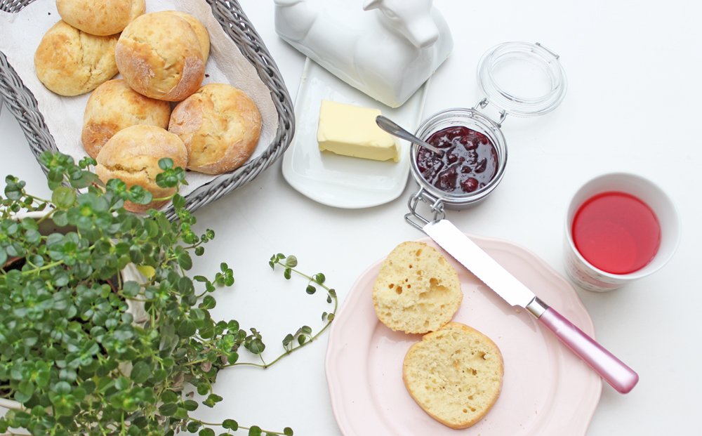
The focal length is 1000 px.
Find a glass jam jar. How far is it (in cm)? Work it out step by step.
Pixel: (504, 97)
Edges: (410, 222), (545, 48)
Apparent span = √((545 − 410)² + (222 − 48)²) = 220 px
Physical span ≈ 18.1 cm
Distance = focal length × physical span / apparent span = 1000 × 18.1 / 220 = 82.3 cm
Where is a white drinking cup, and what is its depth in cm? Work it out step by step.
Pixel: (645, 195)
Edges: (576, 283), (658, 187)
Apparent span = √((658 − 576)² + (283 − 187)²) = 126 px
Physical span ≈ 9.2 cm
Distance = focal length × physical span / apparent span = 1000 × 9.2 / 126 = 73.0 cm
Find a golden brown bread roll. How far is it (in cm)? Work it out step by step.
Pixel: (217, 128)
Edges: (215, 83), (218, 173)
Apparent span = √((218 − 215)² + (173 − 83)²) = 90 px
Physical span ≈ 6.9 cm
Distance = focal length × physical span / apparent span = 1000 × 6.9 / 90 = 76.7 cm
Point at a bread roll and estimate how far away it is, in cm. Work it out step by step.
Pixel: (454, 374)
Edges: (434, 332), (477, 422)
Apparent span = √((477 − 434)² + (422 − 332)²) = 100 px
Physical span ≈ 7.5 cm
Distance = focal length × physical span / apparent span = 1000 × 7.5 / 100 = 75.0 cm
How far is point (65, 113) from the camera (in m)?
0.798
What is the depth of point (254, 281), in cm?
81.1
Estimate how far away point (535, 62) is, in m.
0.847
